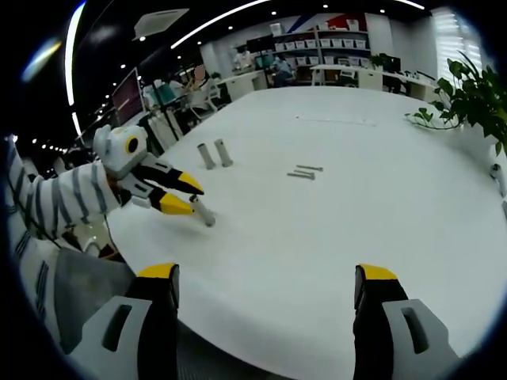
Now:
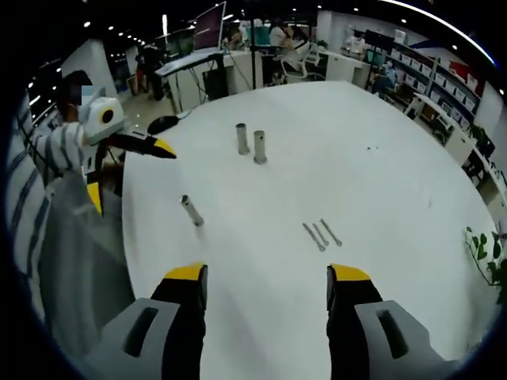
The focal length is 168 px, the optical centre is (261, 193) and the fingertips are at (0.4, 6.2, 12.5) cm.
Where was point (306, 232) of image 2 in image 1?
[293, 177]
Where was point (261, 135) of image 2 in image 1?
[221, 141]
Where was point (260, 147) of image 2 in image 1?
[223, 153]
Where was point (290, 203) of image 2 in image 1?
[269, 171]
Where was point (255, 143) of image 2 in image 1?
[218, 151]
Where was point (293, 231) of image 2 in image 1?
[284, 185]
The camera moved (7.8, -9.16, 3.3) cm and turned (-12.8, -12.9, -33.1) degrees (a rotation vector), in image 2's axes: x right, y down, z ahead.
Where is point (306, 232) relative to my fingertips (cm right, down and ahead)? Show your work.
In image 1: (293, 177)
Lens distortion: small
Corrected for the turn = (293, 177) rotated by (12.8, 12.9, 33.1) degrees = (350, 171)
Disparity in y = 171 - 232 = -61 px
Pixels from centre = 171 - 193 = -22 px
Depth = (focal length * move down - pixels from centre * move ahead) / disparity = (168 * (-9.16) - (-22) * 3.3) / (-61) = (-1538.88 - (-72.6)) / (-61) = -1466.28 / (-61) = 24.0 cm
Right of the camera ≈ 6.7 cm
Down from the camera ≈ 5.9 cm
From the fingertips = (right, down, depth) - fingertips = (6.7, 5.9, 24.0) - (0.4, 6.2, 12.5) = (6.3, -0.3, 11.5) cm
Between the fingers? no
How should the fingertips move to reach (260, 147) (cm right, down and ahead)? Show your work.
In image 1: (223, 153)
Lens distortion: small
Corrected for the turn = (223, 153) rotated by (12.8, 12.9, 33.1) degrees = (299, 108)
Disparity in x = 299 - 260 = 39 px
Pixels from centre = 299 - 261 = 38 px
Depth = (focal length * move right - pixels from centre * move ahead) / disparity = (168 * 7.8 - 38 * 3.3) / 39 = (1310.4 - 125.4) / 39 = 1185 / 39 = 30.4 cm
Right of the camera ≈ -0.3 cm
Down from the camera ≈ -8.4 cm
From the fingertips = (right, down, depth) - fingertips = (-0.3, -8.4, 30.4) - (0.4, 6.2, 12.5) = (-0.7, -14.6, 17.9) cm
Between the fingers? no
